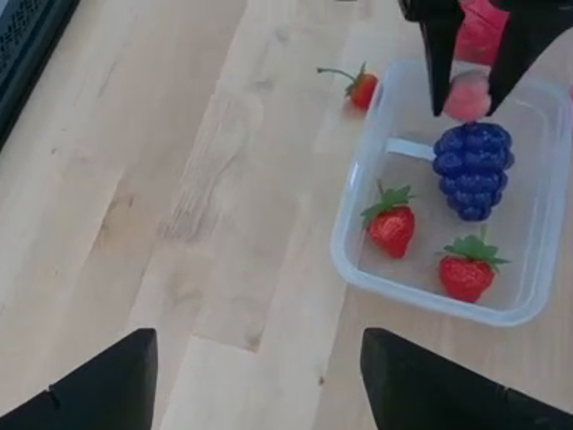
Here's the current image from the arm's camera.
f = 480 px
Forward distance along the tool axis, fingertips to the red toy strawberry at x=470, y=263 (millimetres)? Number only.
186
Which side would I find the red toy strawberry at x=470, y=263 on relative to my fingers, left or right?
right
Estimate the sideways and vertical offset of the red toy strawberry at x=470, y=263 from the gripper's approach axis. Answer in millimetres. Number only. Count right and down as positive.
+147, +42
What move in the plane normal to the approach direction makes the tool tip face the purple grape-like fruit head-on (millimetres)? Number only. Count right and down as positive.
+152, -18
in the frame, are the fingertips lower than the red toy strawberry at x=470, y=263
yes
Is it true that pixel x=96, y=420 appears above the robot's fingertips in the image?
no
